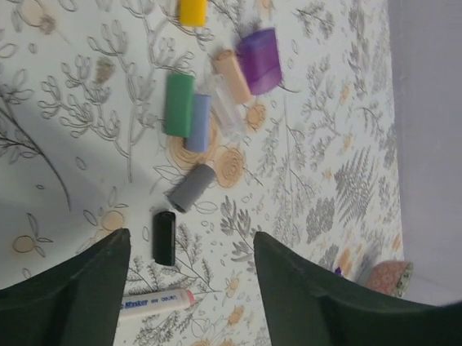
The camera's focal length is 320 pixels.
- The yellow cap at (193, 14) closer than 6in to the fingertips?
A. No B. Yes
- B. Yes
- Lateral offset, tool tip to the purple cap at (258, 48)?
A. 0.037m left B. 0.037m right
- B. 0.037m right
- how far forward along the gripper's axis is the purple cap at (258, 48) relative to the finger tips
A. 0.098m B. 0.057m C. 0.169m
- A. 0.098m
